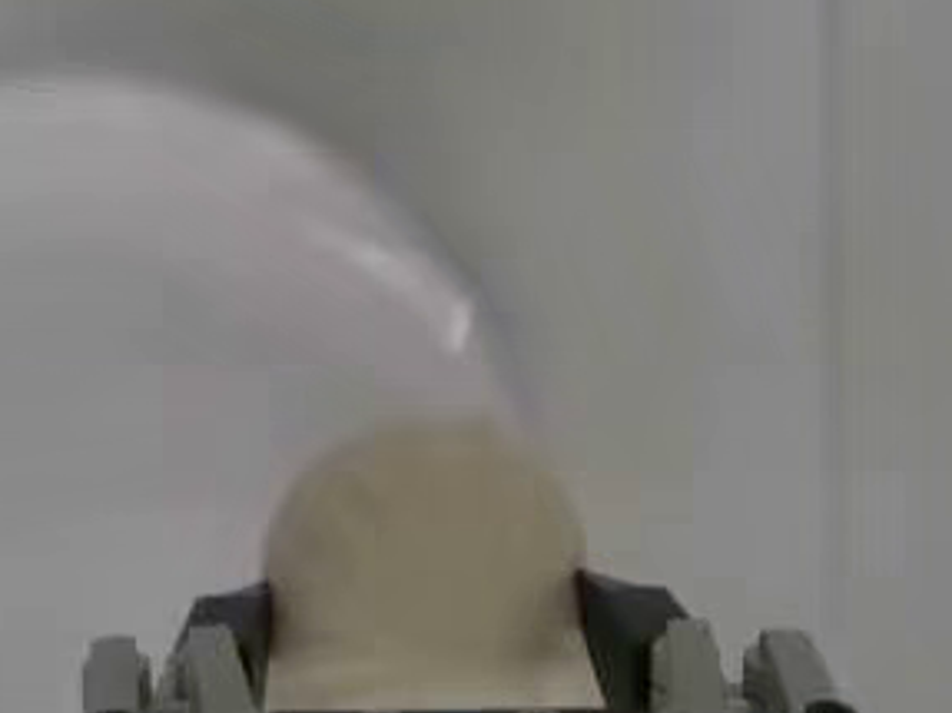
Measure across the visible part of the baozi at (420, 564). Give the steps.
Physical size: about 6.8 cm
Endpoints: (263, 568), (585, 561)
Size in pixels = sqrt((585 - 263)^2 + (568 - 561)^2) = 322 px
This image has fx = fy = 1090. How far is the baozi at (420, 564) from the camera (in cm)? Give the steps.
Distance = focal length * physical size / size in pixels = 1090 * 6.8 / 322 = 23.0 cm
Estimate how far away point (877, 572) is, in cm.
44.6
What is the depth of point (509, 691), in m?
0.222
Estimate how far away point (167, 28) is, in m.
0.384
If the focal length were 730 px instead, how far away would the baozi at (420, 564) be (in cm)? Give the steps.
Distance = focal length * physical size / size in pixels = 730 * 6.8 / 322 = 15.4 cm
